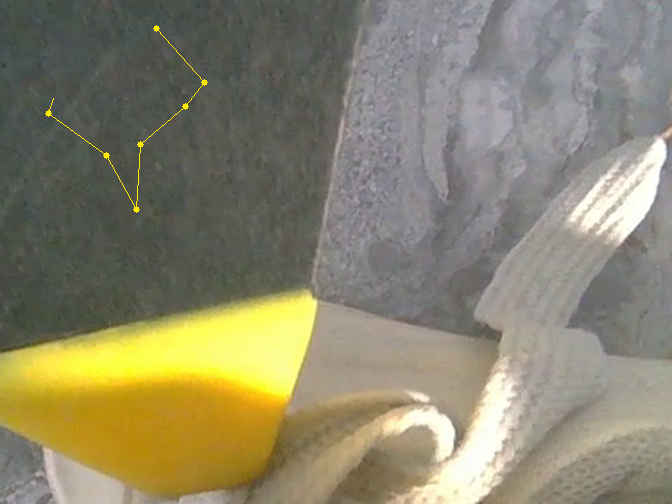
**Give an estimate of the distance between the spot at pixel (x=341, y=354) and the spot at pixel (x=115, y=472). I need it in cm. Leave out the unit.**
7.3

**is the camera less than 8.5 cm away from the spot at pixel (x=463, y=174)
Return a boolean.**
false

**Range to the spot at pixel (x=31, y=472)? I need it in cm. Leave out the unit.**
26.4

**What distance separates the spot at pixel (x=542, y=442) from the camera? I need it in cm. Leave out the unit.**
10.6

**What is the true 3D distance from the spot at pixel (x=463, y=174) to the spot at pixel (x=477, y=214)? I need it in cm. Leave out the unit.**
1.3

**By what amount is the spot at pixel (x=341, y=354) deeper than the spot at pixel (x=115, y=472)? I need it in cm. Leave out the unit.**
6.8

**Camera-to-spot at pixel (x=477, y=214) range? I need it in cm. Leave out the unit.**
19.9

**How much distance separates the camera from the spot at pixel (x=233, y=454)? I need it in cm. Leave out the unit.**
8.1

